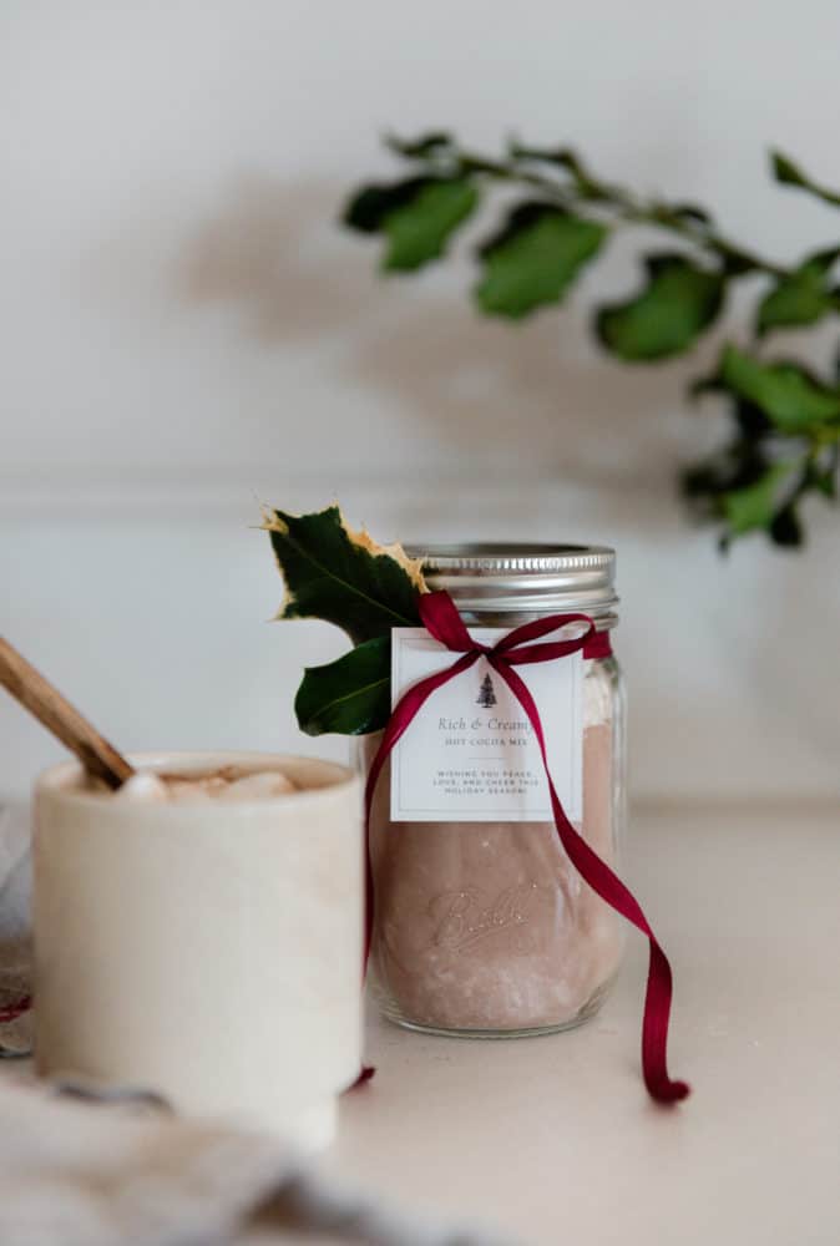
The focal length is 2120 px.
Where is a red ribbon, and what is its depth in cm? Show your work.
Position in the image: (571, 839)
Edges: (440, 592), (683, 1097)
Span in the image = sqrt((683 - 440)**2 + (1097 - 592)**2) = 560 px
Actual span ~ 14.7 cm
Depth = focal length * actual span / span in the image = 2120 * 14.7 / 560 = 55.6 cm
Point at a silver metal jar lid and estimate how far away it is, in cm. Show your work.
Position in the image: (524, 578)
Edges: (406, 551), (613, 586)
Span in the image = sqrt((613 - 406)**2 + (586 - 551)**2) = 210 px
Actual span ~ 5.5 cm
Depth = focal length * actual span / span in the image = 2120 * 5.5 / 210 = 55.5 cm
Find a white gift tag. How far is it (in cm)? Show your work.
Position in the image: (484, 737)
Edges: (394, 704), (581, 766)
Span in the image = sqrt((581 - 394)**2 + (766 - 704)**2) = 197 px
Actual span ~ 5.2 cm
Depth = focal length * actual span / span in the image = 2120 * 5.2 / 197 = 56.0 cm
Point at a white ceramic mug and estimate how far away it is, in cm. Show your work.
Position in the image: (206, 943)
Edges: (75, 764), (325, 1141)
Span in the image = sqrt((325 - 75)**2 + (1141 - 764)**2) = 452 px
Actual span ~ 10.3 cm
Depth = focal length * actual span / span in the image = 2120 * 10.3 / 452 = 48.3 cm
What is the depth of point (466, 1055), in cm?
56.5
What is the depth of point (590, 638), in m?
0.56
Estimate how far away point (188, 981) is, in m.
0.48
